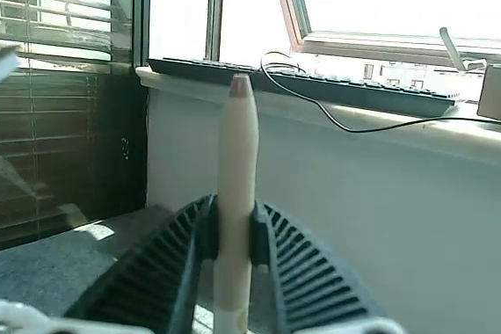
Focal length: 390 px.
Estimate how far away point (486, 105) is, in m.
0.37
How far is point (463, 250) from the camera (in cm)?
40.7
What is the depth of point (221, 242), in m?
0.12
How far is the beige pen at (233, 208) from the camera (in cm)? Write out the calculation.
True size ~ 1.0 cm
Edge pixels: (218, 208), (252, 209)
Size in the image = sqrt((252 - 218)**2 + (209 - 208)**2) = 34 px
Depth = focal length * true size / size in the image = 390 * 1.0 / 34 = 11.5 cm
